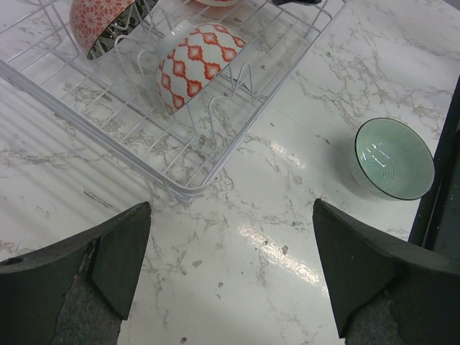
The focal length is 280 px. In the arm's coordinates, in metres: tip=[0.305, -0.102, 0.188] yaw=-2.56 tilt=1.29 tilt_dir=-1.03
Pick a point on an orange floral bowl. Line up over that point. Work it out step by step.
Orange floral bowl: pixel (98, 21)
Going straight down, the gripper lands at: (207, 254)
Error right in the image ~ -0.121 m
Error up in the image ~ 0.203 m
Image right, in the arm's axes = (cos(yaw), sin(yaw)) = (cos(-2.56), sin(-2.56)) = (-0.836, -0.549)
Image up, in the arm's axes = (-sin(yaw), cos(yaw)) = (0.549, -0.836)
Move = error right * image right + error up * image up = -0.121 * (-0.836, -0.549) + 0.203 * (0.549, -0.836) = (0.213, -0.103) m
New position = tip + move = (0.305, -0.102) + (0.213, -0.103) = (0.518, -0.205) m
Length of the move = sqrt(0.213**2 + (-0.103)**2) = 0.237 m
Lined up before the move (within 0.02 m)? 0.237 >= 0.02, so no
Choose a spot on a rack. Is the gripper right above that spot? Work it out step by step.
Rack: pixel (106, 96)
Going straight down, the gripper lands at: (207, 254)
Error right in the image ~ -0.138 m
Error up in the image ~ 0.192 m
Image right, in the arm's axes = (cos(yaw), sin(yaw)) = (cos(-2.56), sin(-2.56)) = (-0.836, -0.549)
Image up, in the arm's axes = (-sin(yaw), cos(yaw)) = (0.549, -0.836)
Move = error right * image right + error up * image up = -0.138 * (-0.836, -0.549) + 0.192 * (0.549, -0.836) = (0.221, -0.085) m
New position = tip + move = (0.305, -0.102) + (0.221, -0.085) = (0.526, -0.187) m
Length of the move = sqrt(0.221**2 + (-0.085)**2) = 0.237 m
Lined up (within 0.02 m)? 0.237 >= 0.02, so no
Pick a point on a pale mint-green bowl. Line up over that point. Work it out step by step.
Pale mint-green bowl: pixel (390, 159)
Going straight down, the gripper lands at: (207, 254)
Error right in the image ~ 0.248 m
Error up in the image ~ 0.130 m
Image right, in the arm's axes = (cos(yaw), sin(yaw)) = (cos(-2.56), sin(-2.56)) = (-0.836, -0.549)
Image up, in the arm's axes = (-sin(yaw), cos(yaw)) = (0.549, -0.836)
Move = error right * image right + error up * image up = 0.248 * (-0.836, -0.549) + 0.130 * (0.549, -0.836) = (-0.136, -0.245) m
New position = tip + move = (0.305, -0.102) + (-0.136, -0.245) = (0.169, -0.347) m
Length of the move = sqrt((-0.136)**2 + (-0.245)**2) = 0.280 m
Lined up before the move (within 0.02 m)? 0.280 >= 0.02, so no
